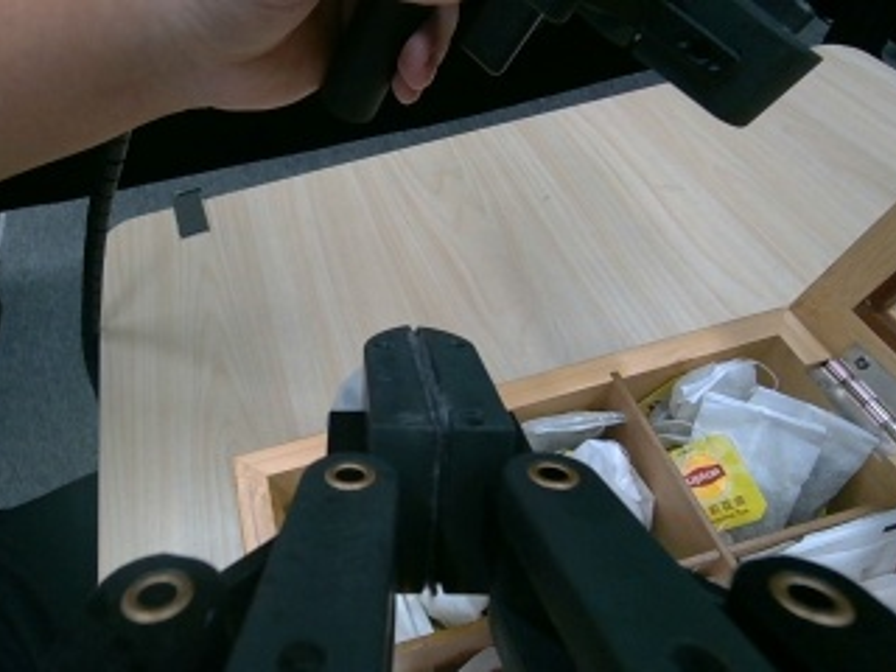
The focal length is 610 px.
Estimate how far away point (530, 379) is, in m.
0.236
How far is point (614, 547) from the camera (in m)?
0.058
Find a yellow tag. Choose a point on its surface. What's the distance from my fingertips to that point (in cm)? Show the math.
Where the fingertips would meet: at (408, 370), depth ≈ 11.2 cm
Yellow tag: at (721, 485), depth ≈ 21.6 cm
Forward = object depth - fingertip depth = 21.6 - 11.2 = 10.4 cm
Right of the fingertips ≈ 12.0 cm
Down from the fingertips ≈ 4.7 cm
Total distance = √(forward² + right² + down²) = √(10.4² + 12.0² + 4.7²) = 16.6 cm
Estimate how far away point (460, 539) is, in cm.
7.9
